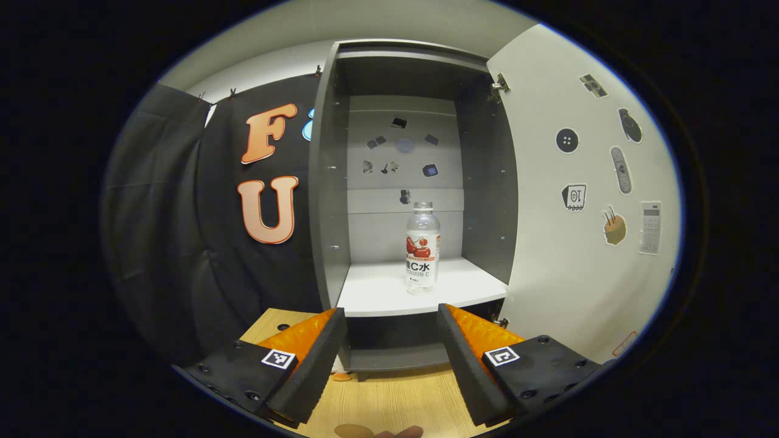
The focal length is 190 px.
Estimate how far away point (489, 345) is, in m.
0.077
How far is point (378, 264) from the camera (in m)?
0.559
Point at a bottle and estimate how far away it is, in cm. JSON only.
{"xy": [423, 227], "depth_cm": 34.7}
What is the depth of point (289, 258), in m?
0.746
